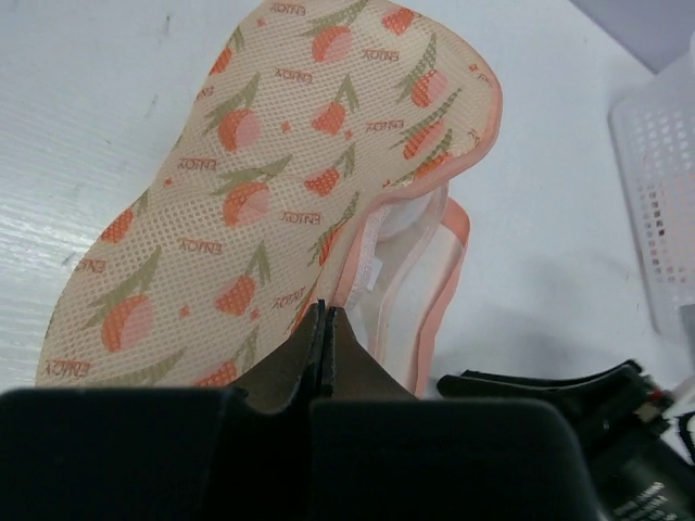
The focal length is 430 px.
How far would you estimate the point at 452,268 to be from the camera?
353mm

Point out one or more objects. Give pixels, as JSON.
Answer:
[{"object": "laundry bag", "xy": [270, 185]}]

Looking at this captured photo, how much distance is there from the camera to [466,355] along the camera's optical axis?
34.9 cm

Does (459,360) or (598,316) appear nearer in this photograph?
(459,360)

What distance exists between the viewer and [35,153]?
217 millimetres

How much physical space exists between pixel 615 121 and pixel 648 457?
405 mm

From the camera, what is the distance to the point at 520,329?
38.4cm

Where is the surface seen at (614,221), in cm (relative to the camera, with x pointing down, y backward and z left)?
(-4.7, -47.8, -30.4)

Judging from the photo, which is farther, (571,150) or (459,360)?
(571,150)

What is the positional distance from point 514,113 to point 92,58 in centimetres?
35.8

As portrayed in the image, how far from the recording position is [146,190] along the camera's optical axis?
0.24 meters

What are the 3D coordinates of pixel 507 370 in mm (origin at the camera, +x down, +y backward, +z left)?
(94, -370, -142)

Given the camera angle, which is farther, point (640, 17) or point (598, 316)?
point (640, 17)

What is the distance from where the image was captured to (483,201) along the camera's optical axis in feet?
1.25

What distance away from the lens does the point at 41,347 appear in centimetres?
21.4

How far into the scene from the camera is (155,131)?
24.2 cm

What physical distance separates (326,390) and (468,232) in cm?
31.2

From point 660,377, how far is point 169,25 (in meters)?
0.59
